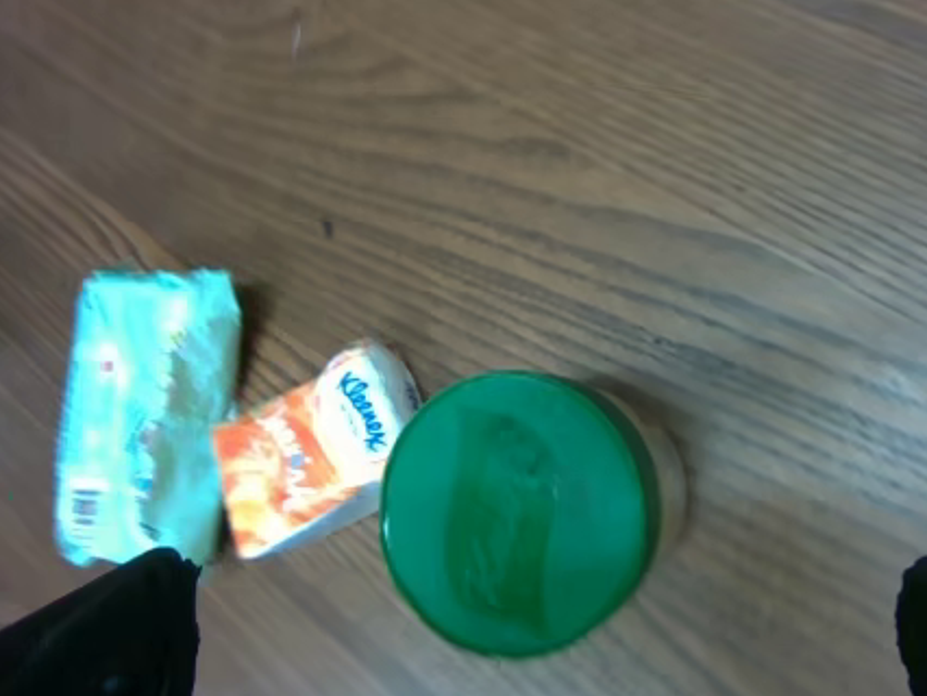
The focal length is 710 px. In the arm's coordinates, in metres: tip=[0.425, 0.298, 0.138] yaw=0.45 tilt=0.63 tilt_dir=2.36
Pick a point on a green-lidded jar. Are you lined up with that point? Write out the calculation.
Green-lidded jar: pixel (534, 490)
Where the gripper would land, going straight down: (631, 536)
Error right in the picture ≈ -0.023 m
Error up in the picture ≈ 0.010 m
Picture right, in the arm's axes = (cos(yaw), sin(yaw)) = (cos(0.45), sin(0.45)) = (0.900, 0.435)
Picture up, in the arm's axes = (-sin(yaw), cos(yaw)) = (-0.435, 0.900)
Move = error right × picture right + error up × picture up = -0.023 × (0.900, 0.435) + 0.010 × (-0.435, 0.900) = (-0.025, -0.001) m
Goal = tip + move = (0.425, 0.298) + (-0.025, -0.001) = (0.400, 0.297) m
Length of the move = √((-0.025)² + (-0.001)²) = 0.025 m
Lined up (within 0.02 m)? 0.025 ≥ 0.02, so no
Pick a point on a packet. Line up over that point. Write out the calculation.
Packet: pixel (305, 446)
Where the gripper would land, going straight down: (631, 536)
Error right in the picture ≈ -0.120 m
Error up in the picture ≈ 0.019 m
Picture right, in the arm's axes = (cos(yaw), sin(yaw)) = (cos(0.45), sin(0.45)) = (0.900, 0.435)
Picture up, in the arm's axes = (-sin(yaw), cos(yaw)) = (-0.435, 0.900)
Move = error right × picture right + error up × picture up = -0.120 × (0.900, 0.435) + 0.019 × (-0.435, 0.900) = (-0.116, -0.035) m
Goal = tip + move = (0.425, 0.298) + (-0.116, -0.035) = (0.309, 0.263) m
Length of the move = √((-0.116)² + (-0.035)²) = 0.121 m
Lined up to begin with (within 0.02 m)? 0.121 ≥ 0.02, so no
